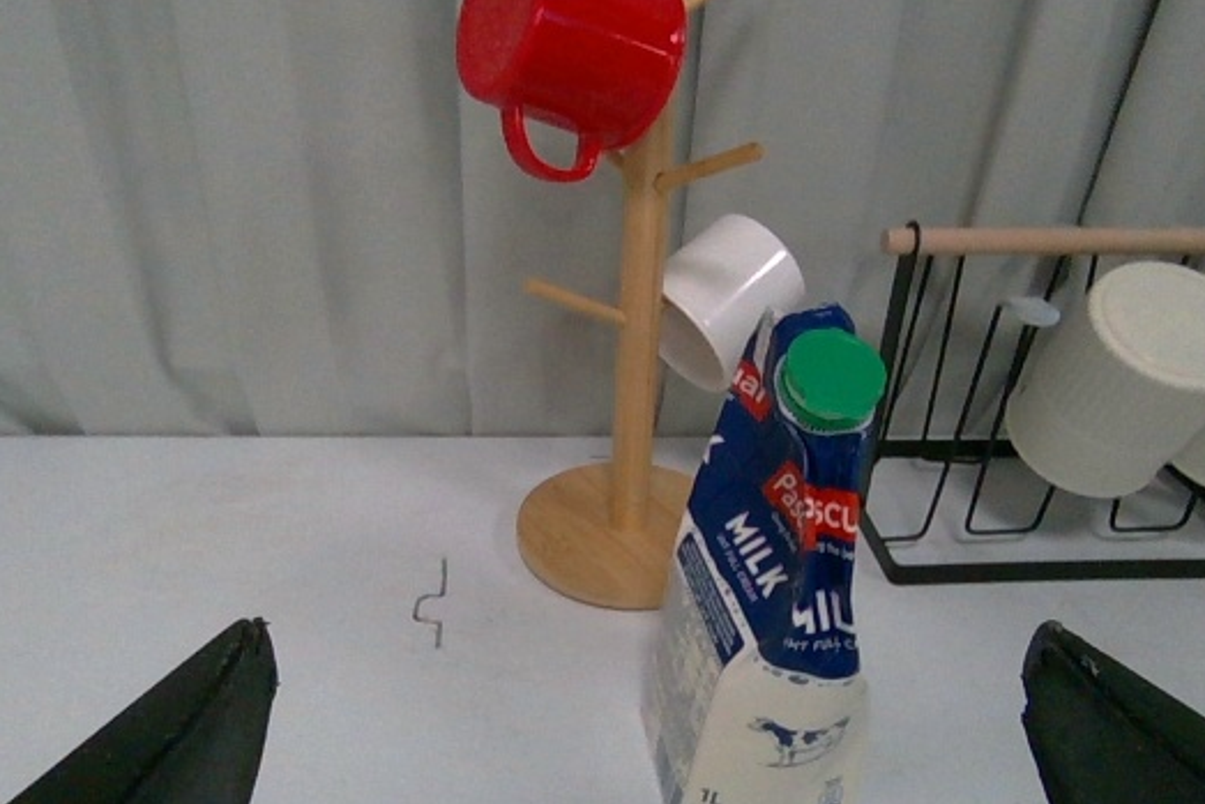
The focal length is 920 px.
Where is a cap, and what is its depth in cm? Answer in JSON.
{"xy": [832, 374], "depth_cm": 27.3}
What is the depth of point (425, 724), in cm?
41.5
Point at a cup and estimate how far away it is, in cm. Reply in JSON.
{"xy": [572, 40], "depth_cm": 34.4}
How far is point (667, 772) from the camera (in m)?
0.37
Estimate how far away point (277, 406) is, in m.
0.60
